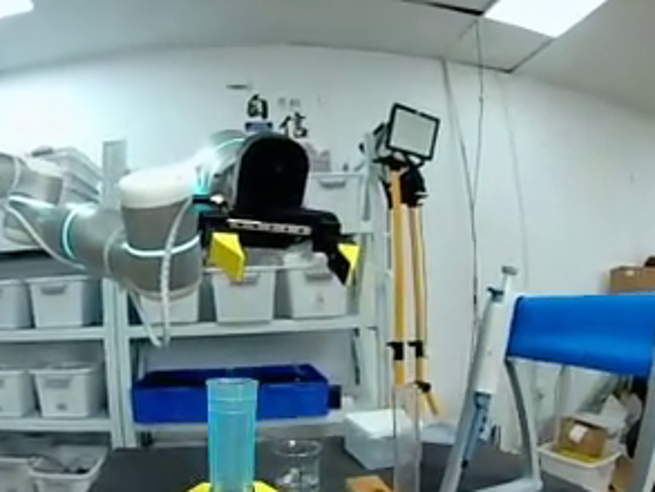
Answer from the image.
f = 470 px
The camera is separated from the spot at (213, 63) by 268 cm.
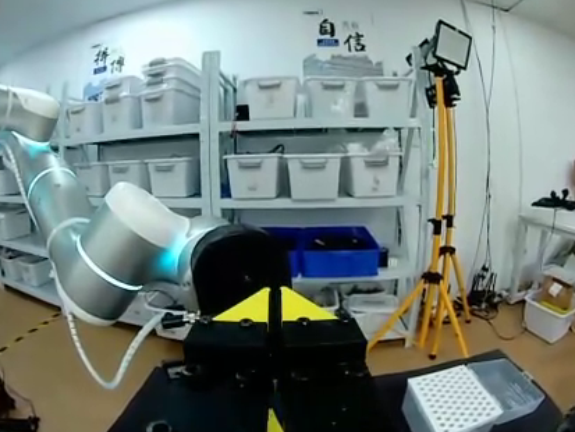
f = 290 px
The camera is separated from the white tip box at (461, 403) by 28 cm.
